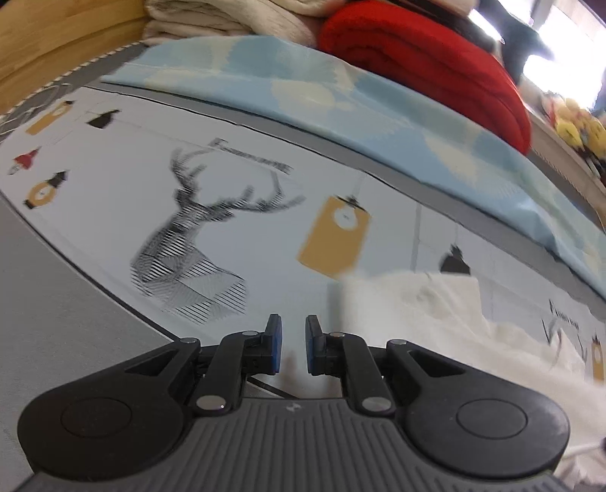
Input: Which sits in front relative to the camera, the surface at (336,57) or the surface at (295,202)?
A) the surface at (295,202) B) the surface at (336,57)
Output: A
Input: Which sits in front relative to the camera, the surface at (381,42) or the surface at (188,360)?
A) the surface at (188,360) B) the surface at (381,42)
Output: A
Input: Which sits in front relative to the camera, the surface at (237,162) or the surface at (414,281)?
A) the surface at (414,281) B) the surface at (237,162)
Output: A
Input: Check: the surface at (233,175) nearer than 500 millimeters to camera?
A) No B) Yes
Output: B
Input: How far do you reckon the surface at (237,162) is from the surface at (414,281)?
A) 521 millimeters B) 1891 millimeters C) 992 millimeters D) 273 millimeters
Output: D
